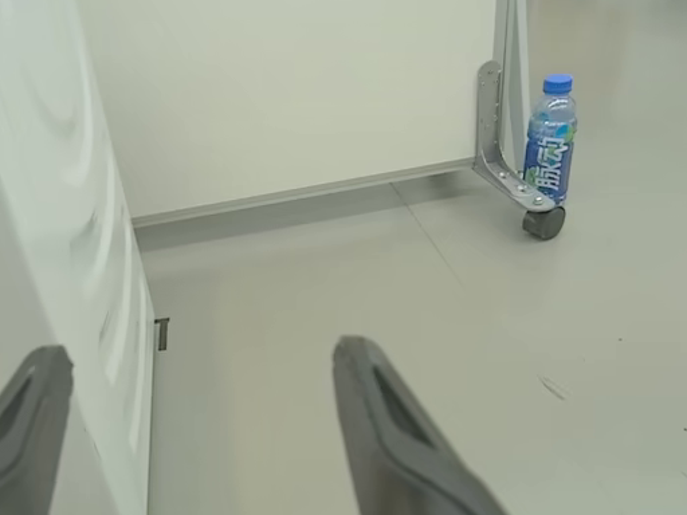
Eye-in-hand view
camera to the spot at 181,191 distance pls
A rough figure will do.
107 cm
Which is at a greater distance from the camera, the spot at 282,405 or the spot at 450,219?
The spot at 450,219
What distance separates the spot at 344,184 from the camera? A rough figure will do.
114 cm
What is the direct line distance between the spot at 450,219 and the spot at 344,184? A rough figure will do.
18 cm
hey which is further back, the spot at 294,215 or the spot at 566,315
The spot at 294,215
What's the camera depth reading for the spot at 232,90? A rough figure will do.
101 cm
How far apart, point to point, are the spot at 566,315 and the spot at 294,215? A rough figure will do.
50 cm
